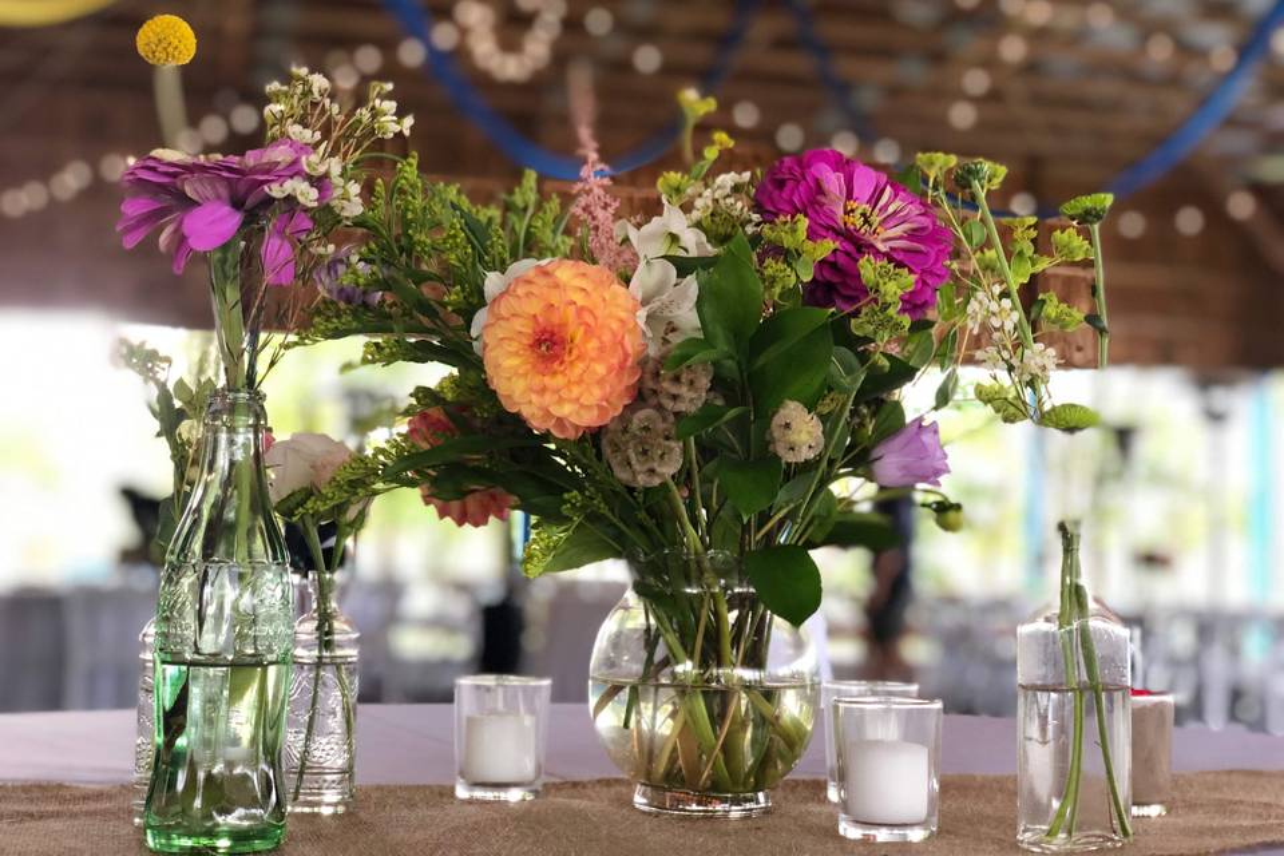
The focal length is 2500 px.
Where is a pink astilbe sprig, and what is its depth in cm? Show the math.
Location: (595, 183)
Edges: (574, 68), (611, 269)
Size in the image = sqrt((611 - 574)**2 + (269 - 68)**2) = 204 px
Physical size ~ 10.1 cm
Depth = focal length * physical size / size in the image = 2500 * 10.1 / 204 = 123.8 cm
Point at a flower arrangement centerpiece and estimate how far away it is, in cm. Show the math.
Location: (692, 408)
Edges: (301, 339), (1082, 408)
Size in the image = sqrt((1082 - 301)**2 + (408 - 339)**2) = 784 px
Physical size ~ 38.0 cm
Depth = focal length * physical size / size in the image = 2500 * 38.0 / 784 = 121.2 cm
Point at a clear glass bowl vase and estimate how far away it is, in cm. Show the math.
Location: (701, 690)
Edges: (672, 554), (730, 816)
Size in the image = sqrt((730 - 672)**2 + (816 - 554)**2) = 268 px
Physical size ~ 13.1 cm
Depth = focal length * physical size / size in the image = 2500 * 13.1 / 268 = 122.2 cm
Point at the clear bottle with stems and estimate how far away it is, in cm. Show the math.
Location: (323, 704)
Edges: (320, 813), (325, 570)
Size in the image = sqrt((325 - 320)**2 + (813 - 570)**2) = 243 px
Physical size ~ 12.0 cm
Depth = focal length * physical size / size in the image = 2500 * 12.0 / 243 = 123.5 cm
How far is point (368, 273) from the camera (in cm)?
121.6
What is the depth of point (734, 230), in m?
1.212
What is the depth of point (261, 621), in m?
1.118
